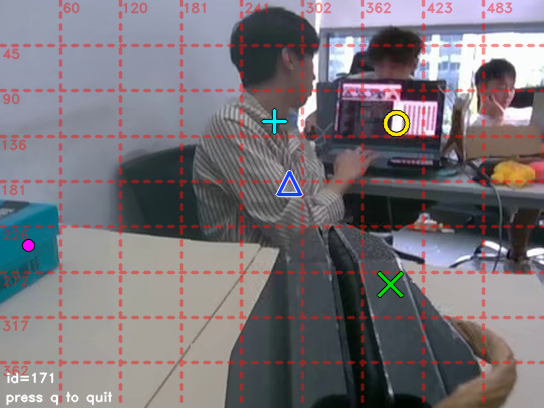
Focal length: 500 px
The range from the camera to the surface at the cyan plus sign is 114cm.
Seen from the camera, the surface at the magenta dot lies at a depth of 72cm.
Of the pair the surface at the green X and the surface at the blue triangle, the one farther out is the surface at the blue triangle.
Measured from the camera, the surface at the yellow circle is 165cm away.
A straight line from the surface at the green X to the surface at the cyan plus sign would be 108cm long.
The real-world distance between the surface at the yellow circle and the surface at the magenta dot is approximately 125cm.
